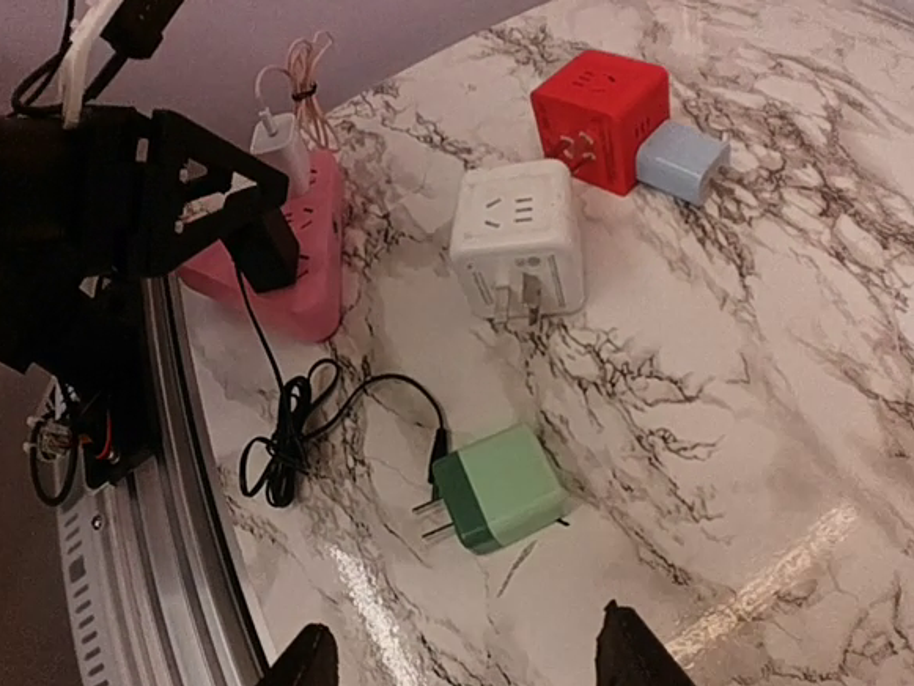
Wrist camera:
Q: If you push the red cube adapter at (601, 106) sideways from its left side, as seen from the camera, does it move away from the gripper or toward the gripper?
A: away from the gripper
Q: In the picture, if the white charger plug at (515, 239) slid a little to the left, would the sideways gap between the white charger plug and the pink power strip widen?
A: no
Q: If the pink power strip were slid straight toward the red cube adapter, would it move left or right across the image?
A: right
